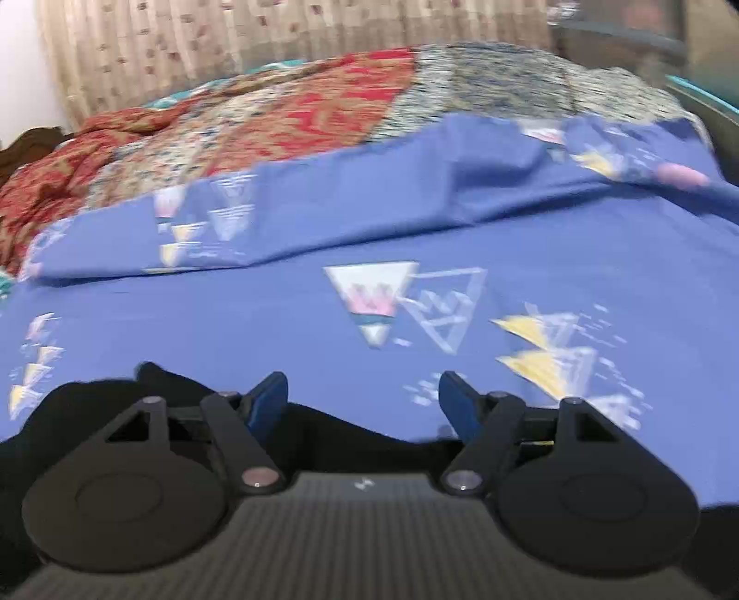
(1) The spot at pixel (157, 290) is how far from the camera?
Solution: 38.5 centimetres.
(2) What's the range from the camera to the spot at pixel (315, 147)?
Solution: 41.1 centimetres.
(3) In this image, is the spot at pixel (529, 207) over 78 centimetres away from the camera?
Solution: No.
